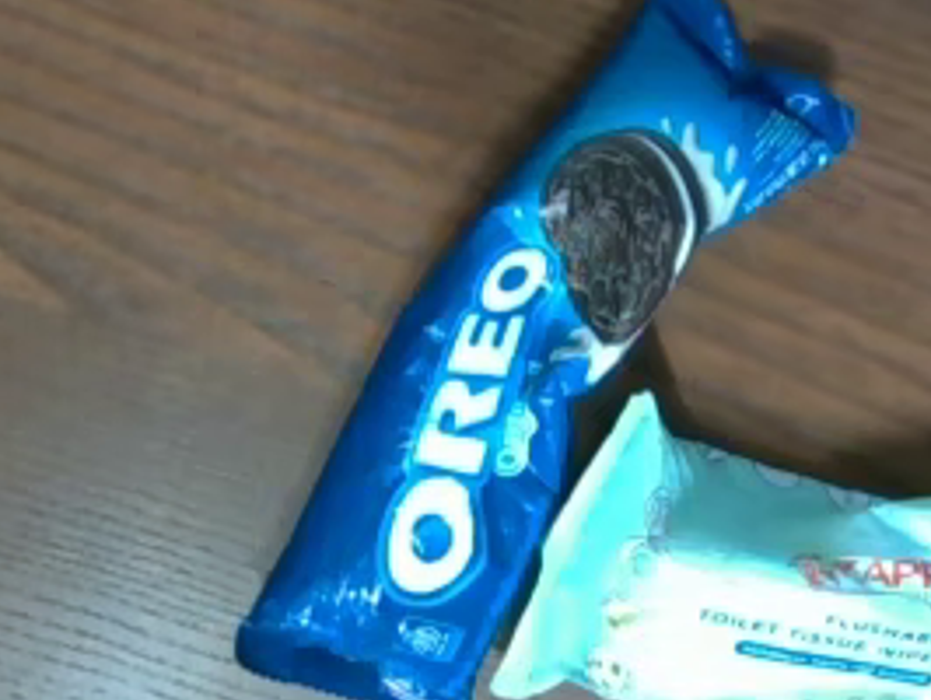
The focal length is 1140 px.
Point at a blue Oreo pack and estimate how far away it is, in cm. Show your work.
Pixel: (694, 131)
Edge pixels: (318, 689), (745, 48)
Size in pixels = sqrt((745 - 318)^2 + (689 - 48)^2) = 770 px
Physical size ≈ 18.8 cm
Depth = focal length * physical size / size in pixels = 1140 * 18.8 / 770 = 27.8 cm
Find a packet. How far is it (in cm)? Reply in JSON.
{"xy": [782, 610], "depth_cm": 26.1}
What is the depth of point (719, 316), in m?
0.294
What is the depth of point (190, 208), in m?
0.290
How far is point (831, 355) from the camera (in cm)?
29.5
